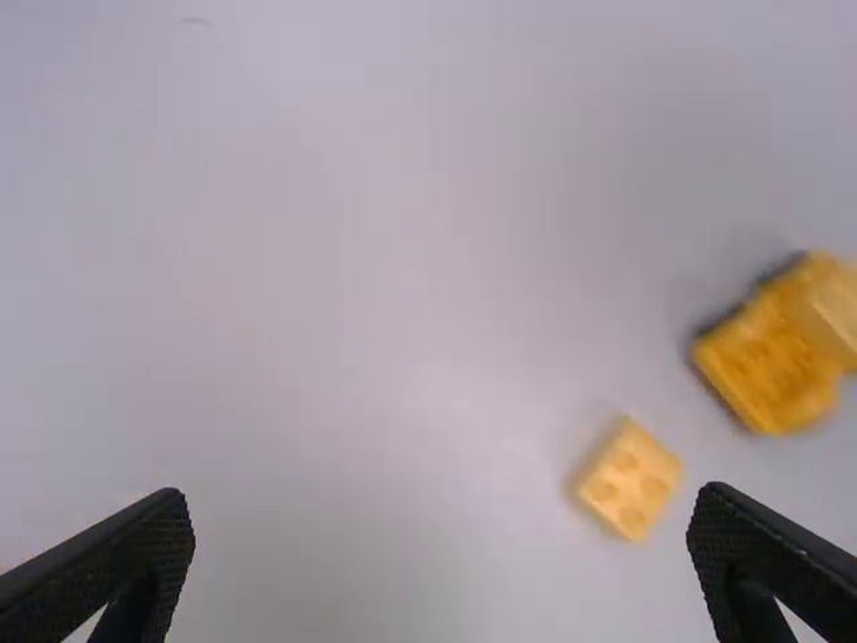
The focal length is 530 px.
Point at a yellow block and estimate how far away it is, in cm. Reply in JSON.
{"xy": [632, 481], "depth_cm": 22.2}
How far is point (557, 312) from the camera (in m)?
0.262
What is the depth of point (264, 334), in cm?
24.4
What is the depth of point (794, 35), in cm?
33.3
